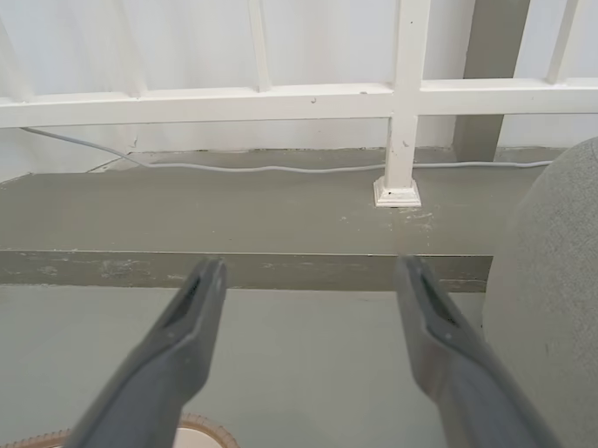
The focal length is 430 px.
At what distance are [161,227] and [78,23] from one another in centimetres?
46.3

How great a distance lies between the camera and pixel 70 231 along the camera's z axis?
27.76 inches

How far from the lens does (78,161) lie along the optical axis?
3.001ft

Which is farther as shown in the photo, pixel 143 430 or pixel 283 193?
pixel 283 193

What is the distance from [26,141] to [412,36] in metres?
0.762

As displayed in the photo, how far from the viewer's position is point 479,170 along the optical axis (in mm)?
777

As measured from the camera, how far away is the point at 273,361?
55.8 cm

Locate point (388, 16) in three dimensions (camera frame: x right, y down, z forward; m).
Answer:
(0.161, -0.371, 0.777)

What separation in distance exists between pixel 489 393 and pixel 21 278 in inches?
31.78

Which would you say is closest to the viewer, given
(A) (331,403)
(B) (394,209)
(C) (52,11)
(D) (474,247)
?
(A) (331,403)

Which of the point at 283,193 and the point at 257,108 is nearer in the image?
the point at 257,108

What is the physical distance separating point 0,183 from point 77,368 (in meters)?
0.508

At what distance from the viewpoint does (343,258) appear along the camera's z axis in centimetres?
61.5

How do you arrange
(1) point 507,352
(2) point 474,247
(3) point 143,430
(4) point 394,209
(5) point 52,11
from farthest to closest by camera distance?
(5) point 52,11
(4) point 394,209
(2) point 474,247
(1) point 507,352
(3) point 143,430

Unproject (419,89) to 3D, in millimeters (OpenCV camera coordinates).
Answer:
(168, -187, 601)

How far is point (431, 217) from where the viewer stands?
0.668m

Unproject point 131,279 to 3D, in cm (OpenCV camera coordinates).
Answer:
(-26.9, 9.0, 67.9)

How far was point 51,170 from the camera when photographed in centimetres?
89.2

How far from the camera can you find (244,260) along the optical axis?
24.98 inches

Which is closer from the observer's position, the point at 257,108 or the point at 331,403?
the point at 331,403

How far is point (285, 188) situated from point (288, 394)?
37.0 centimetres

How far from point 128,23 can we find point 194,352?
65.6 cm

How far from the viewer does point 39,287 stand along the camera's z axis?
0.706 meters
